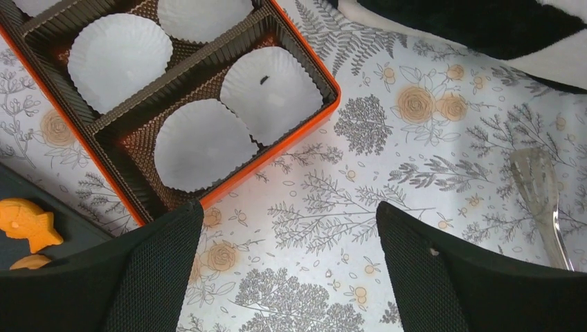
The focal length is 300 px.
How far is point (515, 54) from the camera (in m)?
0.228
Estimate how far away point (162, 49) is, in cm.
28.6
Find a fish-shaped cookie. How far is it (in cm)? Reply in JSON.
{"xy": [25, 221], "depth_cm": 26.7}
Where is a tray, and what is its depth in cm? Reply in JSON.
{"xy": [84, 235], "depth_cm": 28.4}
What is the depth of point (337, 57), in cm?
31.0
